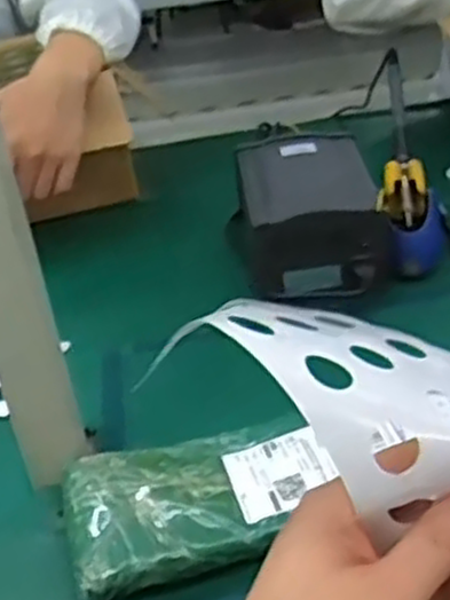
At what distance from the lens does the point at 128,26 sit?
101.9 cm

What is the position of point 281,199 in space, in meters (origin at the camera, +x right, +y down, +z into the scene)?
(0.055, -0.095, 0.823)

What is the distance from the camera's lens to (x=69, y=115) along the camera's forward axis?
0.906 meters

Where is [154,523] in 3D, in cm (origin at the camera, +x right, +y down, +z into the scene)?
(-4.6, 14.9, 58.1)

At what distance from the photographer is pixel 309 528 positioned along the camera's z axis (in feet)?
0.954

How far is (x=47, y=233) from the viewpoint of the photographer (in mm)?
1079

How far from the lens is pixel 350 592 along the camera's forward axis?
27.7 centimetres

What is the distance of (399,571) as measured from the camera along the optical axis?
27.9cm

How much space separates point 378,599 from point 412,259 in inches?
23.66

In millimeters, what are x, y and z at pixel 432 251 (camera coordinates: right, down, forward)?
(210, -49, 859)

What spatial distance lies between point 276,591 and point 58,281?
73.8cm

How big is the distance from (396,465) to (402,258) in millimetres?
577

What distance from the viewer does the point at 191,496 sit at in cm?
60.0

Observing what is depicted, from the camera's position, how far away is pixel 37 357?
1.947ft

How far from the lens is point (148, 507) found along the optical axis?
1.935ft

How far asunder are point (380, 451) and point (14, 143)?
0.691 m

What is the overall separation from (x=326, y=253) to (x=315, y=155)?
0.112 m

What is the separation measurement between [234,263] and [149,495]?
14.53 inches
